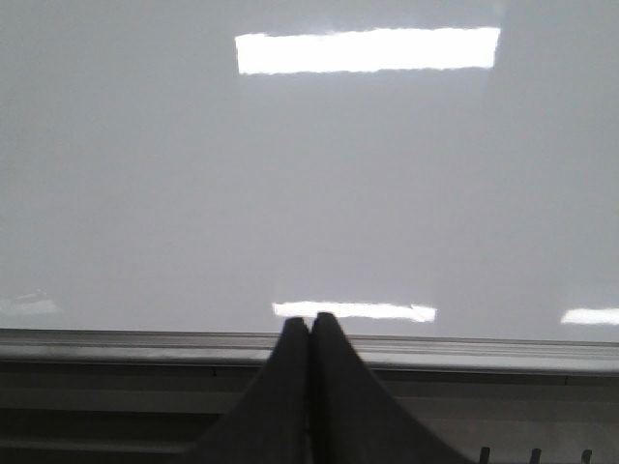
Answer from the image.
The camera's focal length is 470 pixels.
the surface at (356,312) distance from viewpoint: 13 inches
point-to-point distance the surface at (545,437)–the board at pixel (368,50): 13 inches
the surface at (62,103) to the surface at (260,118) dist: 6 inches
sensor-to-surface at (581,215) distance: 13 inches
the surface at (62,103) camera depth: 14 inches
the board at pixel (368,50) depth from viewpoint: 13 inches
